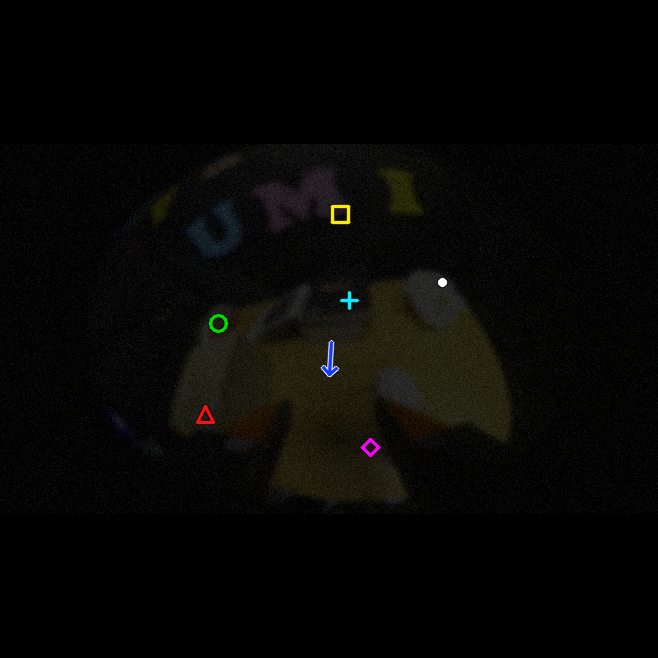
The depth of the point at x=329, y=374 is four hundred seven millimetres.
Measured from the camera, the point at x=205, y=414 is two hundred seventy-three millimetres away.
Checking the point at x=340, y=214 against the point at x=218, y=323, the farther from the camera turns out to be the point at x=218, y=323.
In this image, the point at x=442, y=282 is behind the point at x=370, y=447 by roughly one hundred two millimetres.
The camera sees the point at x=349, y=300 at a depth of three hundred ninety-seven millimetres.
